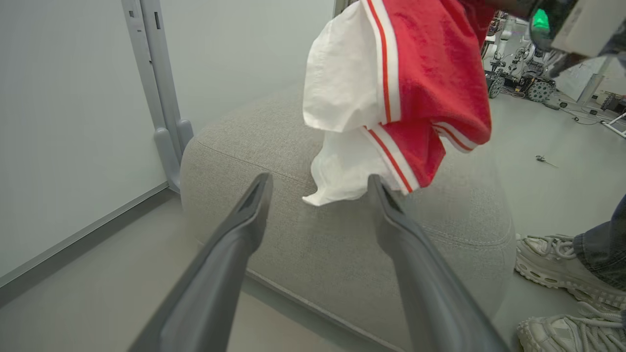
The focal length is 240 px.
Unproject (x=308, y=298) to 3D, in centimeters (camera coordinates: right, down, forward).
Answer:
(-1.0, 22.2, 41.6)

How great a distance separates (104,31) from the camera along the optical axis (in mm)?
452

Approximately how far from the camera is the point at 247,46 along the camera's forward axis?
31.35 inches

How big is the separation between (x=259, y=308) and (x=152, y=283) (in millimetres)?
240

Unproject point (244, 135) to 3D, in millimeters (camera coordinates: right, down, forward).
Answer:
(-120, -62, 412)

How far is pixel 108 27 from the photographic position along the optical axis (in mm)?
454

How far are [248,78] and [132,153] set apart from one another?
454 mm

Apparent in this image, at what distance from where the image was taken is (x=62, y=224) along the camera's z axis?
0.508 metres

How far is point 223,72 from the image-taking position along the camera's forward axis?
755 mm

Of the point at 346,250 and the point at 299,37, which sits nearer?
the point at 346,250

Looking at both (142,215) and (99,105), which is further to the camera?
(142,215)

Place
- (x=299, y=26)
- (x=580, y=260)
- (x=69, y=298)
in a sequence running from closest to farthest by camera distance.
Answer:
(x=69, y=298), (x=580, y=260), (x=299, y=26)

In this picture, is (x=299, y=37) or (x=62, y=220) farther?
(x=299, y=37)

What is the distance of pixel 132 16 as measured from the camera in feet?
1.577

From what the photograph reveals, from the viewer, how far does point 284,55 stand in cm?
99.7

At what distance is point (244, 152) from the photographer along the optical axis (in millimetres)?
389

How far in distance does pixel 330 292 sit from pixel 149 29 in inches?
26.02

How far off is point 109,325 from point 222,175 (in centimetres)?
36.8

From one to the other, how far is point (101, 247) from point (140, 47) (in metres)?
0.478

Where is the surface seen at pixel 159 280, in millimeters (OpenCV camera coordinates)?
(-340, 240, 518)

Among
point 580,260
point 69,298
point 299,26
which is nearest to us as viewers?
point 69,298

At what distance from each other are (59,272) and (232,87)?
658mm

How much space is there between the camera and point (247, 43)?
79.5 centimetres
